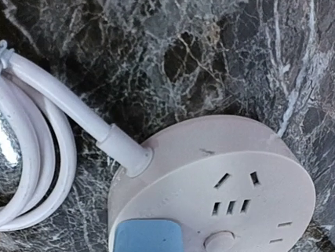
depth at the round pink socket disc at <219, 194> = 10 cm
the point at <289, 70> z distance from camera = 12 cm
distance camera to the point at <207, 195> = 10 cm
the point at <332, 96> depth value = 13 cm
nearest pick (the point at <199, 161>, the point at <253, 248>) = the point at <199, 161>
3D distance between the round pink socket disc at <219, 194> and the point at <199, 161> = 2 cm
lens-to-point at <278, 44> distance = 11 cm
